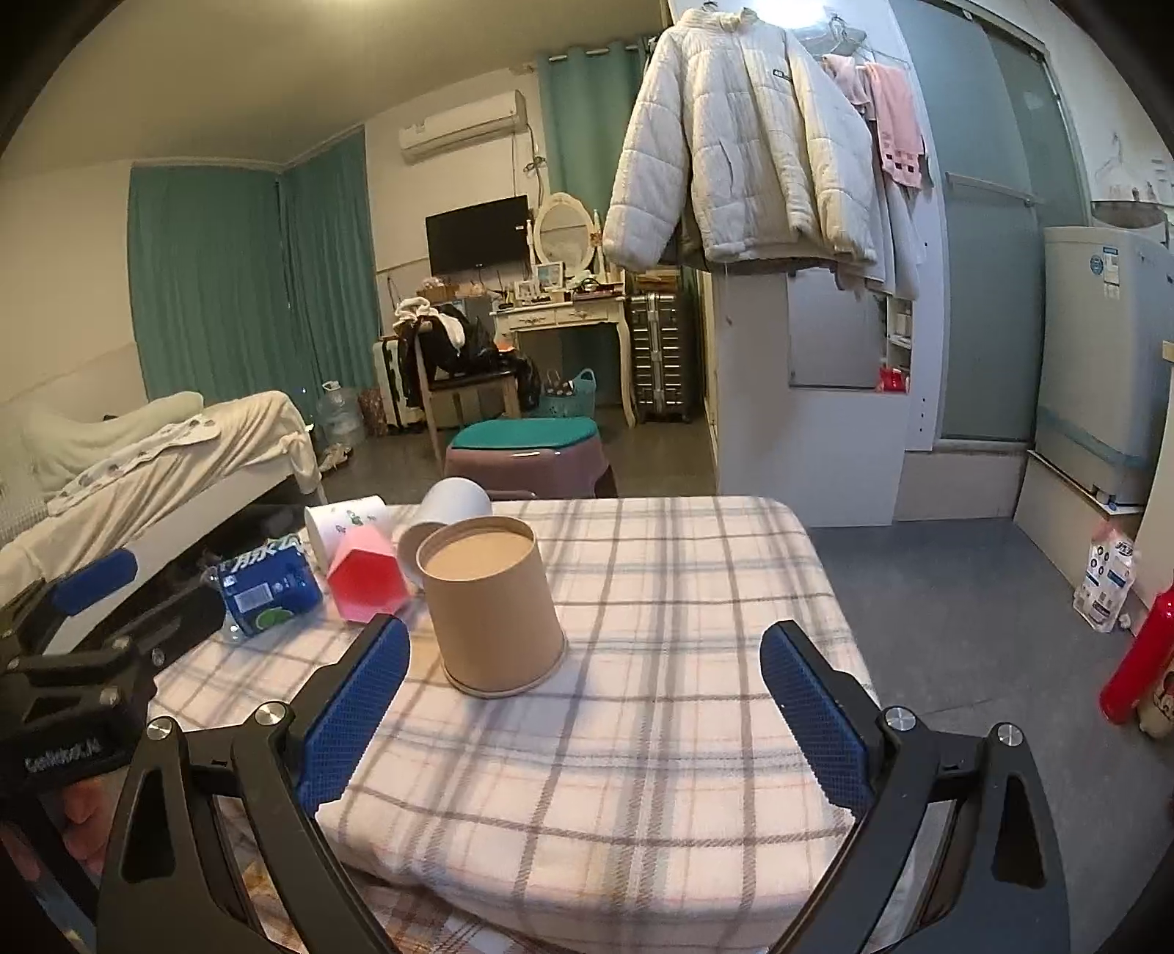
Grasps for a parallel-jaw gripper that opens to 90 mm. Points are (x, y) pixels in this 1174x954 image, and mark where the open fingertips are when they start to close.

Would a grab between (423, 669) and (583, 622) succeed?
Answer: No

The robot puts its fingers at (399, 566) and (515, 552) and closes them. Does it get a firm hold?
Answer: No

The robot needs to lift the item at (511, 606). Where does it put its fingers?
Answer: [[420, 614], [555, 578]]

